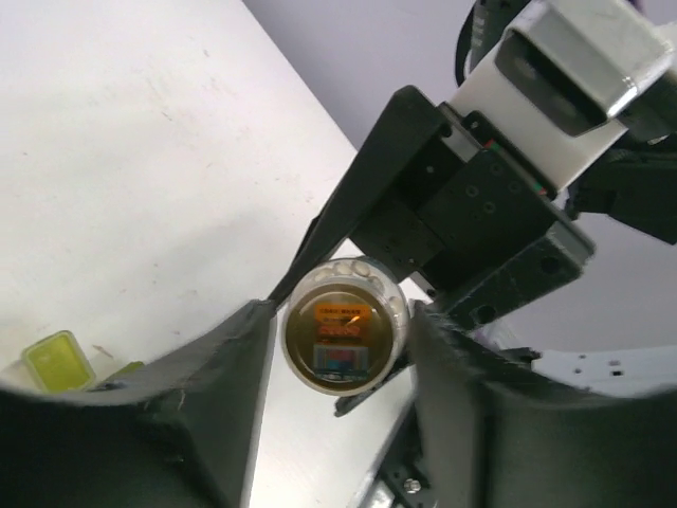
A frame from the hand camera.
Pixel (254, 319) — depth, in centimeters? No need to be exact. 12 centimeters
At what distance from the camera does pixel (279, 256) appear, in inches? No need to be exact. 18 inches
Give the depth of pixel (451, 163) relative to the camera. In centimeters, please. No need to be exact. 18 centimeters
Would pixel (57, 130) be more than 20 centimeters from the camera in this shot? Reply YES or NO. YES
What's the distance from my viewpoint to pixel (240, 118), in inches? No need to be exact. 21 inches
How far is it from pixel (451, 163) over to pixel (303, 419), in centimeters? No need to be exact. 29 centimeters
